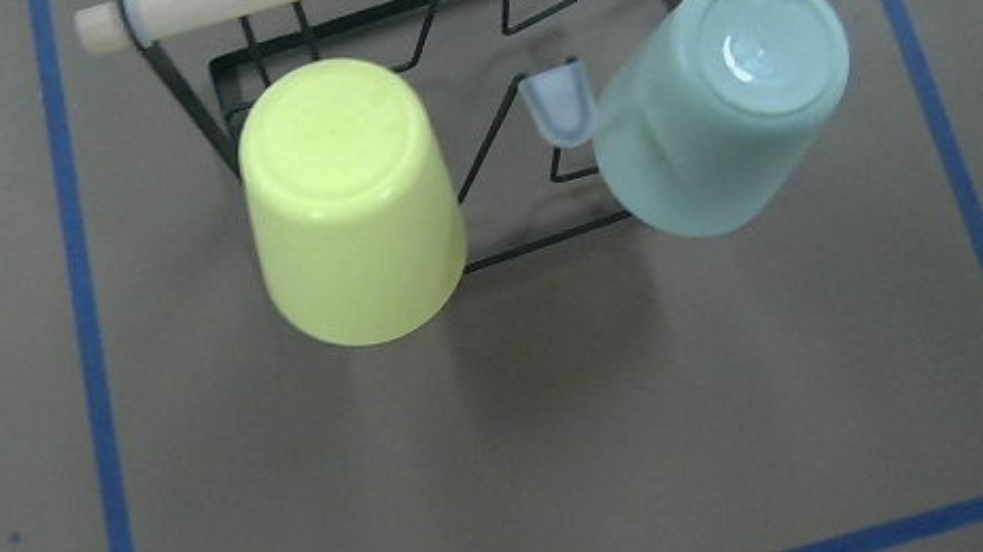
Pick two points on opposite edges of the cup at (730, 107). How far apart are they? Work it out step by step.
True size ≈ 6.3 cm
Edge pixels: (651, 38), (795, 164)
Apparent size = √((795 − 651)² + (164 − 38)²) = 191 px
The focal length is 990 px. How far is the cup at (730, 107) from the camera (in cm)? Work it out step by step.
Distance = focal length × true size ÷ apparent size = 990 × 6.3 ÷ 191 = 32.7 cm
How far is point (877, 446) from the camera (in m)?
0.431
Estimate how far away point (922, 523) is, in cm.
42.3
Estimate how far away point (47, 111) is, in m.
0.469
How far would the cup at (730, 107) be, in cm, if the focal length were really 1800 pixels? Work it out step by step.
Distance = focal length × true size ÷ apparent size = 1800 × 6.3 ÷ 191 = 59.4 cm
